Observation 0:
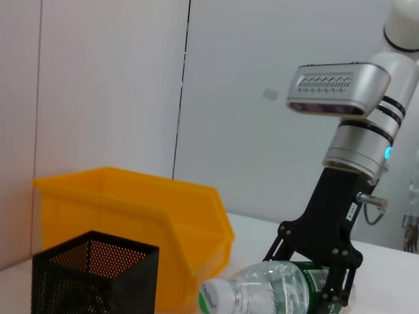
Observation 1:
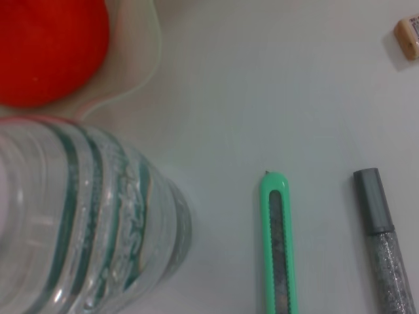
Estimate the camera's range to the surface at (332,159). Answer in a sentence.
That's 8.6 inches.
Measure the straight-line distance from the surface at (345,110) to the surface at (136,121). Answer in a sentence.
It's about 4.7 inches.
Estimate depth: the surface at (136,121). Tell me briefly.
About 9.2 inches from the camera.
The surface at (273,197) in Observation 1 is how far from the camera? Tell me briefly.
Approximately 8.5 inches.
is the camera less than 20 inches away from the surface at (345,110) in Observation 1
Yes
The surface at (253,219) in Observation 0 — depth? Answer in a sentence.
Its depth is about 32.5 inches.
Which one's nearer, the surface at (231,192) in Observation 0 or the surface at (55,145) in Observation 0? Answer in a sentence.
Pretty sure it's the surface at (55,145) in Observation 0.
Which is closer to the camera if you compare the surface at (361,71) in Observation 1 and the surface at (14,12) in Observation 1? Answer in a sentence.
The surface at (14,12) in Observation 1 is closest.
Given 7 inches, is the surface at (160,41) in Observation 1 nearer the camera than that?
No
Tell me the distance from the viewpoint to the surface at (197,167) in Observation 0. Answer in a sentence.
The camera is 35.3 inches from the surface at (197,167) in Observation 0.
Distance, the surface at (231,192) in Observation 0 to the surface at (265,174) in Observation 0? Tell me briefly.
Roughly 3.4 inches in a straight line.
